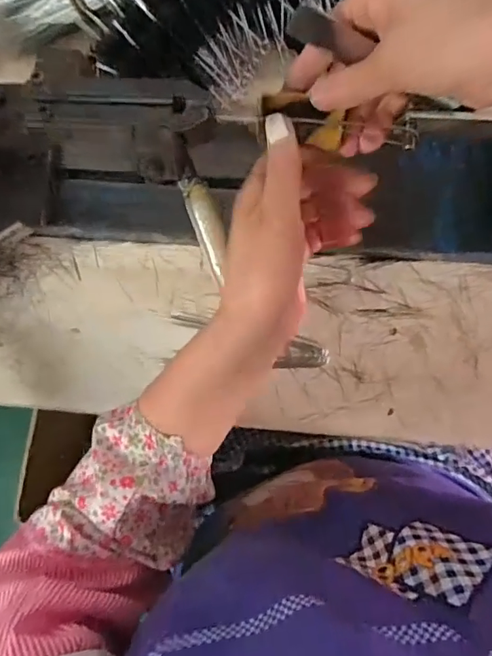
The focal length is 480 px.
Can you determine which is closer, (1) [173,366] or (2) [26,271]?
(1) [173,366]

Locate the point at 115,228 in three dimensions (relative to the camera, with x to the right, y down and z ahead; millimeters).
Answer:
(-115, -88, 425)

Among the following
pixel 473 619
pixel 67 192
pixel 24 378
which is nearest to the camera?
pixel 473 619

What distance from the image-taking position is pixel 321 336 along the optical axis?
0.429 metres

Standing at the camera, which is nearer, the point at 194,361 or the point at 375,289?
the point at 194,361

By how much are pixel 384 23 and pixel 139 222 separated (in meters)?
0.260

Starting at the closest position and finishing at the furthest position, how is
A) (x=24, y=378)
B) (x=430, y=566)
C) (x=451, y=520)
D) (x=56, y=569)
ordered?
(x=430, y=566) < (x=451, y=520) < (x=56, y=569) < (x=24, y=378)

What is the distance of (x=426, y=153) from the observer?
0.381 metres

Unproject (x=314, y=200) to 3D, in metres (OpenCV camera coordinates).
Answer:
(0.048, -0.088, 0.324)

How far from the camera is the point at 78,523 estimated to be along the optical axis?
0.952 ft

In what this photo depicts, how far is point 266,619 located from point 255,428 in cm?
22.2

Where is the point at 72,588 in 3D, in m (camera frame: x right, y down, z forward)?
(-0.092, 0.139, 0.262)

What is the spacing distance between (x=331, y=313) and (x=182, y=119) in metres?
0.216

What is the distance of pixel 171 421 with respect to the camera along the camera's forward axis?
11.41 inches

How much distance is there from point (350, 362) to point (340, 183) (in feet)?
0.571

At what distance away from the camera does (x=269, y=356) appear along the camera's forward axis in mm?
298

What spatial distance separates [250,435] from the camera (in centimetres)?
41.8

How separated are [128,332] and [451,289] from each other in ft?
0.975

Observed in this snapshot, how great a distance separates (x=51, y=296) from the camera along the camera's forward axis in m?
0.456

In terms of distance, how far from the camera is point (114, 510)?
27.9cm

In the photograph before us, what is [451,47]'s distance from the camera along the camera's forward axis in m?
0.212

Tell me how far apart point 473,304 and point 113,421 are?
0.318 m
